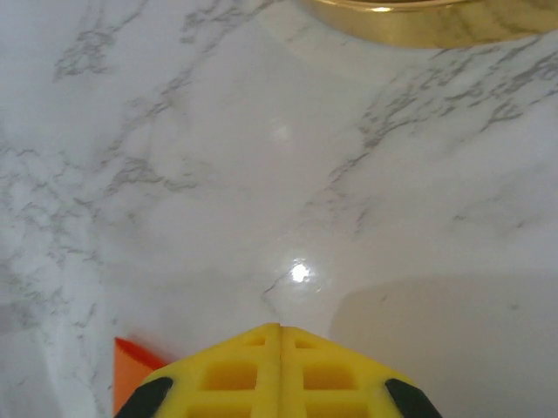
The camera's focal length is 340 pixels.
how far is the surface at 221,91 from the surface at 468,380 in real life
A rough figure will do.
12 cm
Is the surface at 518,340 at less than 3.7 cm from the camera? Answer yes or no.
No
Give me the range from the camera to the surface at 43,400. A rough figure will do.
22 cm
